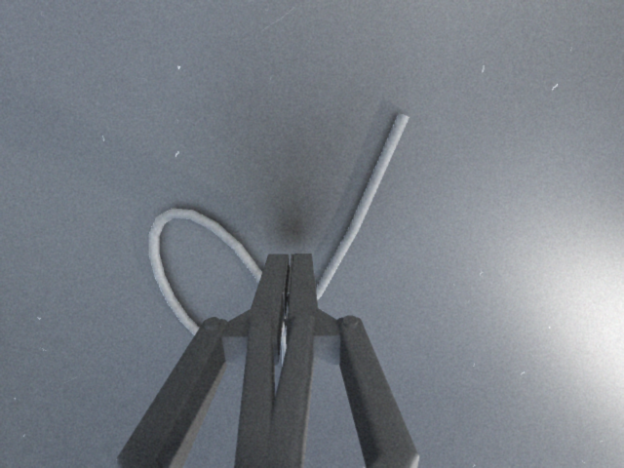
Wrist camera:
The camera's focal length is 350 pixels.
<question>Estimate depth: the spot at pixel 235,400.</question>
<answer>About 21.3 centimetres.</answer>
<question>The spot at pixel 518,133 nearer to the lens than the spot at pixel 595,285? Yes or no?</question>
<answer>Yes.</answer>
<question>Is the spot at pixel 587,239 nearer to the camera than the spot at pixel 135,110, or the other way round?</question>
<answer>The spot at pixel 135,110 is closer to the camera.</answer>
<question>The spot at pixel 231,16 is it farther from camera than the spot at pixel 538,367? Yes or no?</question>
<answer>No.</answer>
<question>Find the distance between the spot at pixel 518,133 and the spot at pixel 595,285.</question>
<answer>The distance is about 9.5 centimetres.</answer>
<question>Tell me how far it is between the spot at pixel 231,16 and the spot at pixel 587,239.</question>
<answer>About 18.5 centimetres, straight-line.</answer>
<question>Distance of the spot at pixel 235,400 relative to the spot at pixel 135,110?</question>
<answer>Somewhere around 16.8 centimetres.</answer>
